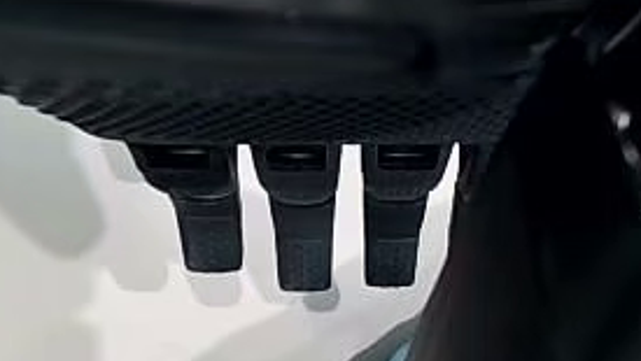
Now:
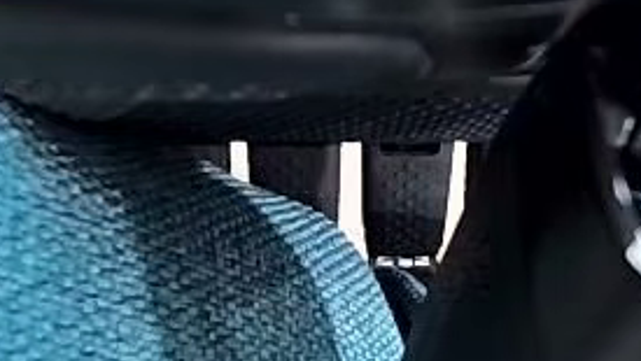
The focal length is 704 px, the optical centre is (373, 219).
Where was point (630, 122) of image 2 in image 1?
moved
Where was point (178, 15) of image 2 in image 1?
on the gripper
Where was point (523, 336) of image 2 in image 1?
on the gripper
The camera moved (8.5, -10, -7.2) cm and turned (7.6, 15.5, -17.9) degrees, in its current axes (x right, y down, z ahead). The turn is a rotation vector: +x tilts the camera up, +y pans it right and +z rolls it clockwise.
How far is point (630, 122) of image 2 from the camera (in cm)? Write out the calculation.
In image 1: it moved, so can't triangulate
Depth by eye ~ 6.4 cm
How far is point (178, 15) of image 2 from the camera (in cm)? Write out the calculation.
In image 1: it moves with the camera, so can't triangulate
Depth by eye ~ 6.2 cm
